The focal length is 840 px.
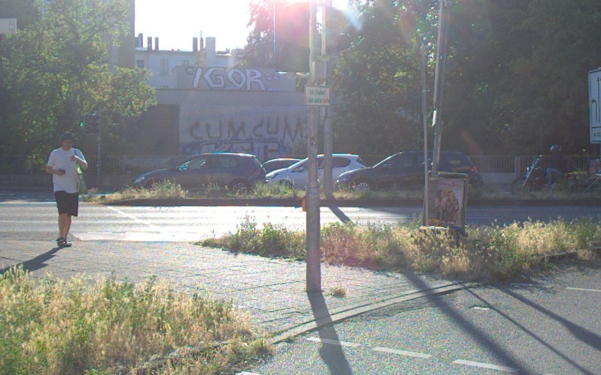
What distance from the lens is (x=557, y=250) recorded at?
40.5 ft

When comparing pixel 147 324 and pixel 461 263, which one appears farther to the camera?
pixel 461 263

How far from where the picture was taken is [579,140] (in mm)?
42645

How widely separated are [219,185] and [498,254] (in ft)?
52.2

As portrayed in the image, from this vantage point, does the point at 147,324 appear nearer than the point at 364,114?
Yes

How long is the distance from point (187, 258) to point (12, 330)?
20.9 feet

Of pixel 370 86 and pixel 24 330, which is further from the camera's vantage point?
pixel 370 86

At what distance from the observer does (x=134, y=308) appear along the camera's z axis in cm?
667

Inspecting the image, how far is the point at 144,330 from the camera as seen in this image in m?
6.49

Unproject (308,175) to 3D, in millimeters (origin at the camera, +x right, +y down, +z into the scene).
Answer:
(290, -396, 29689)

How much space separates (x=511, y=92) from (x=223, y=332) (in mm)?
37668

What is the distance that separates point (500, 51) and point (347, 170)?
1988 cm

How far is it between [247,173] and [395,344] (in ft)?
63.7

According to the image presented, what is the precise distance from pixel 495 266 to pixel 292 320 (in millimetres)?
3716

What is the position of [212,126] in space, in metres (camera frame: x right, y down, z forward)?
(-5.21, -3.47, 50.00)

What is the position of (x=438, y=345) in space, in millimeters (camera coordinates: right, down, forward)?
(1125, 1226, 6876)

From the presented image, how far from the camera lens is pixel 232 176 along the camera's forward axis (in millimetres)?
26144

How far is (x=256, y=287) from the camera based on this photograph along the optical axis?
972cm

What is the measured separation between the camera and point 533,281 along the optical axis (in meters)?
10.4

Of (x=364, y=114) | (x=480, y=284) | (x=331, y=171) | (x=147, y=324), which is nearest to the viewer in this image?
(x=147, y=324)

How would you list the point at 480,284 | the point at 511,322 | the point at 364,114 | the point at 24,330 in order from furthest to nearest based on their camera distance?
the point at 364,114 → the point at 480,284 → the point at 511,322 → the point at 24,330

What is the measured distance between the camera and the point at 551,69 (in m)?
40.1

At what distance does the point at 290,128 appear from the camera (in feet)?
168
